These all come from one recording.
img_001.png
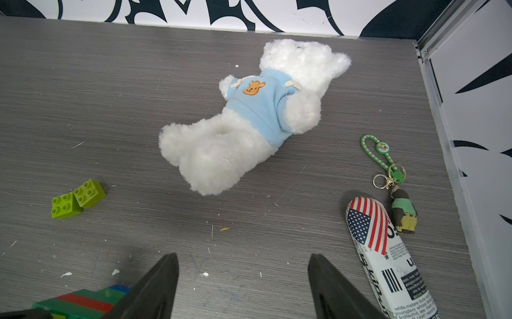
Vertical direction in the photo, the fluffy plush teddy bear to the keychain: down.
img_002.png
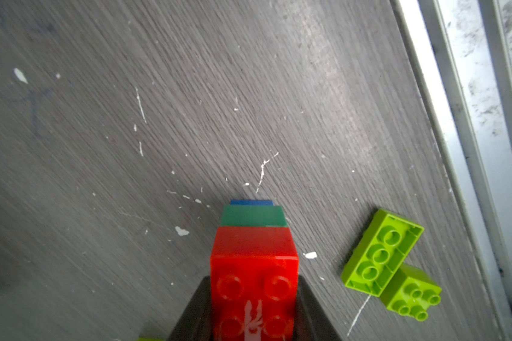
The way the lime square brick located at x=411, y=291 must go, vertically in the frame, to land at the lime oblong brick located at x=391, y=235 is up.
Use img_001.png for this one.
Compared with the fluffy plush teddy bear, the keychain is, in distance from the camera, farther.
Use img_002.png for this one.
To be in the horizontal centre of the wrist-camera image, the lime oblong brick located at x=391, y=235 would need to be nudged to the left.
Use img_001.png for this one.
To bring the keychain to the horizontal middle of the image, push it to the left.
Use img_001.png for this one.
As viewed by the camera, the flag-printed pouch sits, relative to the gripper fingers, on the right.
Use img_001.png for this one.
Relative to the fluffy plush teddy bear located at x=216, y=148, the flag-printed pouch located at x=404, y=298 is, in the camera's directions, 0.224 meters to the right, 0.168 meters down and 0.033 meters forward.
